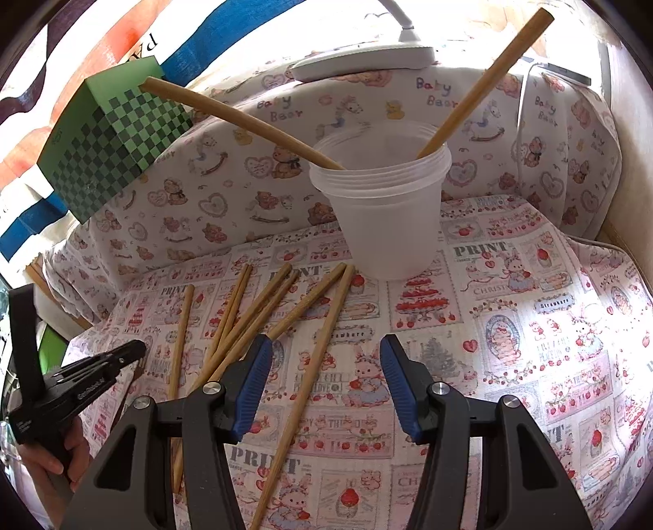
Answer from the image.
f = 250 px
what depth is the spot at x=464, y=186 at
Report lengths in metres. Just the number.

0.223

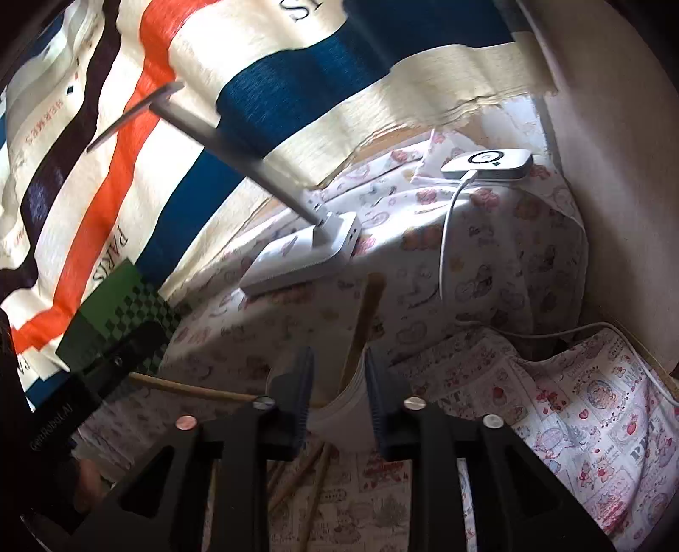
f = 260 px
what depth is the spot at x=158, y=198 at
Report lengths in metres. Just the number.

0.271

